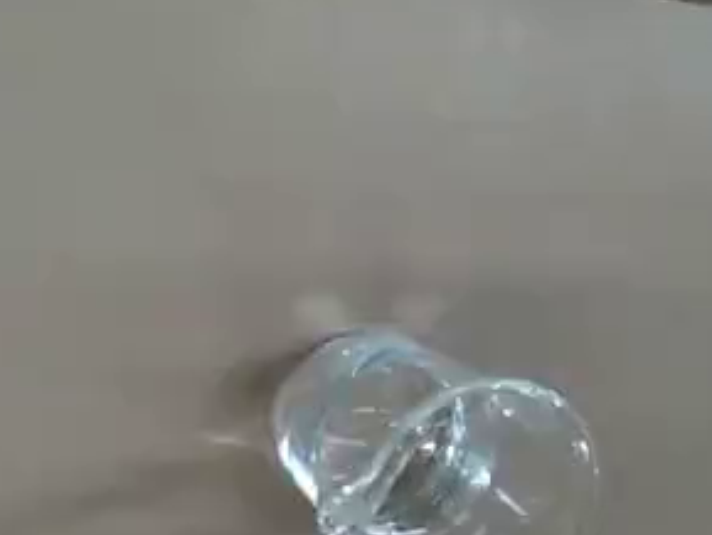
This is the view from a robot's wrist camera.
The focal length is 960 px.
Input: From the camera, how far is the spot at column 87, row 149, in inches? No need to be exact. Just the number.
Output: 9
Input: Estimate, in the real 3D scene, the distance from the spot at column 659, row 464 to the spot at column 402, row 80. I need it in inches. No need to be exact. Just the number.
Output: 6
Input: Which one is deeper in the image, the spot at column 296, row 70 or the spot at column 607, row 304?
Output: spot at column 607, row 304
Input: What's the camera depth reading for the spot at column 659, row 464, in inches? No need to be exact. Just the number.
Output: 12
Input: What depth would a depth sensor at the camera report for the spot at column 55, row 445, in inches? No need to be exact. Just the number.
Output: 9
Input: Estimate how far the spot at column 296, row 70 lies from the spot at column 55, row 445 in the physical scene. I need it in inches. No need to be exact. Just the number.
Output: 4
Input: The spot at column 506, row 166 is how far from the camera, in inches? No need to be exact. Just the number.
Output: 11
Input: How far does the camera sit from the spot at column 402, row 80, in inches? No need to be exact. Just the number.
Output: 10
